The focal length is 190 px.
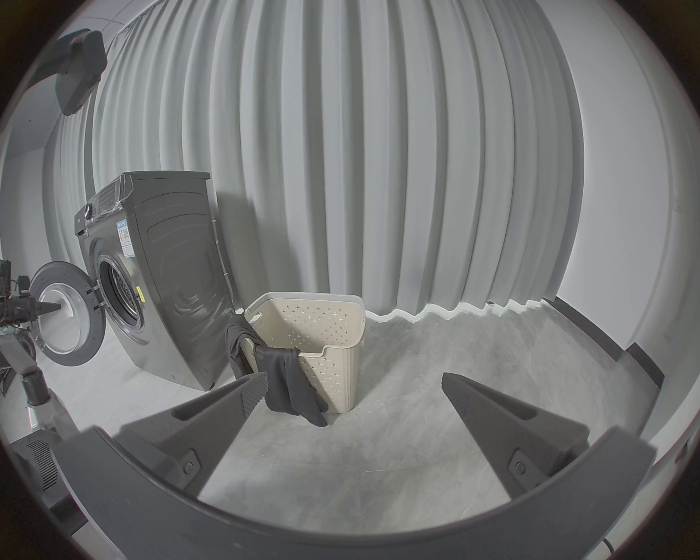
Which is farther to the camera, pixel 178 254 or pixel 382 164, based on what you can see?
pixel 382 164

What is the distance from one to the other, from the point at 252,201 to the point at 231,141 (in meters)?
0.343

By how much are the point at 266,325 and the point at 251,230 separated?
1.860 feet

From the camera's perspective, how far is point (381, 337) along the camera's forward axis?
966 millimetres

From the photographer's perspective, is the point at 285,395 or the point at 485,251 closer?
the point at 285,395

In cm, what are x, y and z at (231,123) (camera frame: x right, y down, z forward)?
(-59.3, -78.0, 67.6)

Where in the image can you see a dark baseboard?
(600,338)

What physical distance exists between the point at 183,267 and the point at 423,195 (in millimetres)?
1057

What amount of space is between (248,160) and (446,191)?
100.6 cm

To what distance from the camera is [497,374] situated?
0.664 m

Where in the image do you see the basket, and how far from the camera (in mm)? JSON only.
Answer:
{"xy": [314, 328], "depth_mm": 729}

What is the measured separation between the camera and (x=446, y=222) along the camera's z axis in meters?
0.920

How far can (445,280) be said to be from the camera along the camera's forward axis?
40.99 inches

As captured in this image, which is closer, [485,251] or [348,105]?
[348,105]

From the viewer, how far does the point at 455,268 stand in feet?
3.243

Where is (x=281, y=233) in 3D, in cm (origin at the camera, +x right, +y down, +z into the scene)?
(-36.0, -24.4, 94.3)

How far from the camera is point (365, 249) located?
38.79 inches

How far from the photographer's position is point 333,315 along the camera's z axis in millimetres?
691

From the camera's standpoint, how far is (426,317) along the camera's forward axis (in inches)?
43.75
